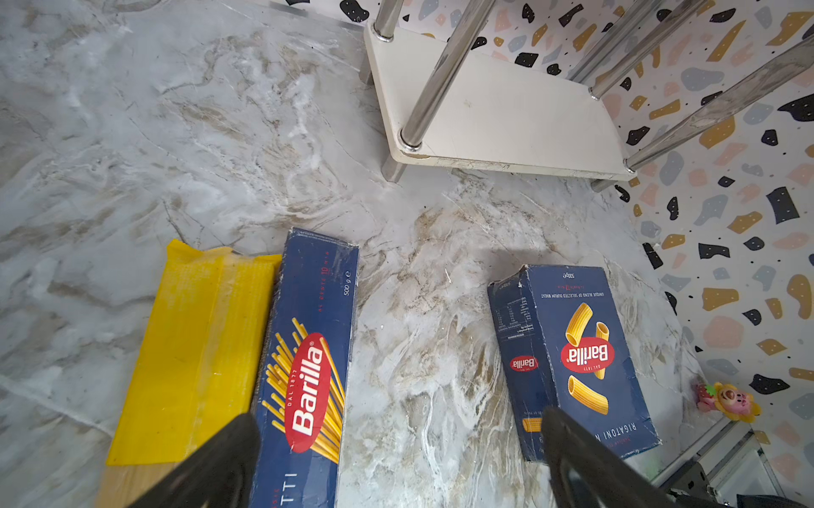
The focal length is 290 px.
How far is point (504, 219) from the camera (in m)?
0.439
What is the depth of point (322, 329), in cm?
24.7
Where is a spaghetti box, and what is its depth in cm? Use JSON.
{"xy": [558, 327], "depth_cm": 31.3}
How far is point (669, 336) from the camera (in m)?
0.511
